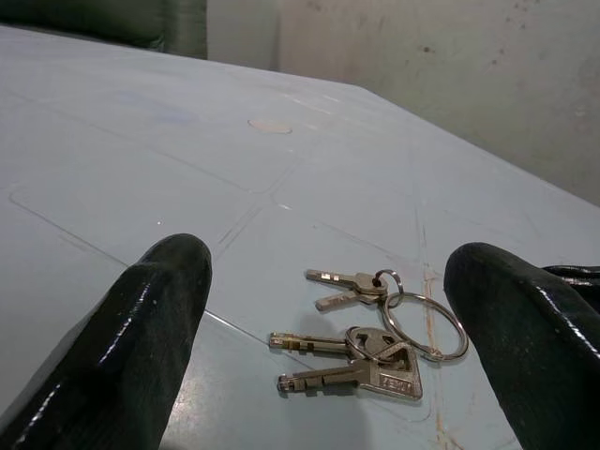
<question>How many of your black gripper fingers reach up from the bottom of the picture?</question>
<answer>There are two black gripper fingers.</answer>
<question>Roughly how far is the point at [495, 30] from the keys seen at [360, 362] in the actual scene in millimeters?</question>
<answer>Approximately 941 mm</answer>
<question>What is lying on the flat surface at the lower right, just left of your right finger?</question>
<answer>It is a bunch of metal keys on a ring.</answer>
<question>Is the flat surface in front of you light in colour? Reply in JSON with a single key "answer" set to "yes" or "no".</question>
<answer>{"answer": "yes"}</answer>
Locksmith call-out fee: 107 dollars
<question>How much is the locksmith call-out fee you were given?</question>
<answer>The locksmith call-out fee is 107 dollars.</answer>
